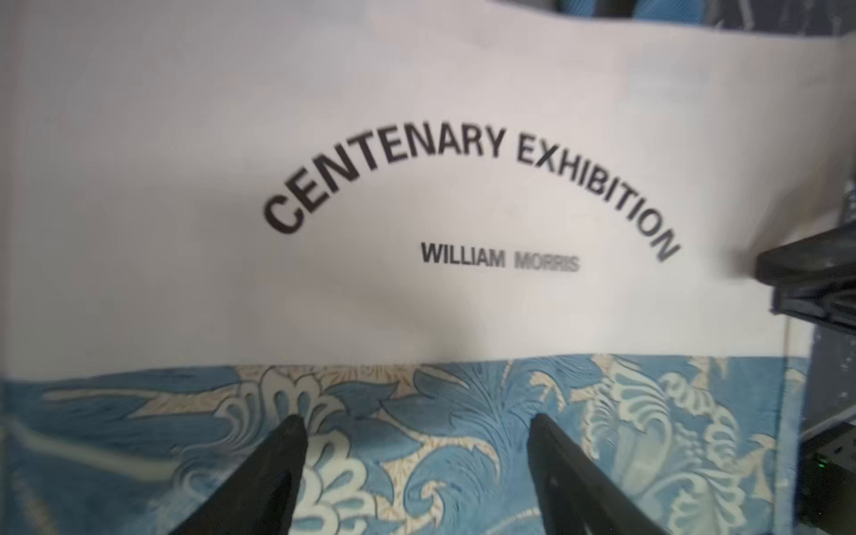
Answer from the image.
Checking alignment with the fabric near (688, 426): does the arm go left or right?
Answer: right
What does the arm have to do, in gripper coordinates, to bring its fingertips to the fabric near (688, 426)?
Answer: 14.2 cm right, 5.6 cm down, 4.2 cm forward.
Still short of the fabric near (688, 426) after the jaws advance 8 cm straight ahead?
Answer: Nope.
